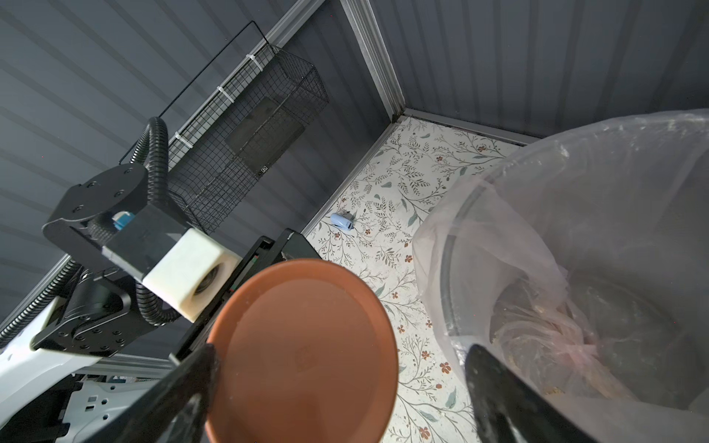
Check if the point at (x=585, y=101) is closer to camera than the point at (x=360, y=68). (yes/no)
Yes
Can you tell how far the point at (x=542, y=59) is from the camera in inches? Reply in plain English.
Depth: 16.4 inches.
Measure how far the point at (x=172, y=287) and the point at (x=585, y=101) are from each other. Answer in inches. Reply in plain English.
Looks like 24.2 inches.
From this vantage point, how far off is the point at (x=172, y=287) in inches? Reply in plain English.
Roughly 4.2 inches from the viewpoint.
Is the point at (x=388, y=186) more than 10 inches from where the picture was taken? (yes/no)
Yes
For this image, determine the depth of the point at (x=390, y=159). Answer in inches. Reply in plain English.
It's roughly 28.1 inches from the lens.
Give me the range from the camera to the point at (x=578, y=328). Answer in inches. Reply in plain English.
14.0 inches from the camera.
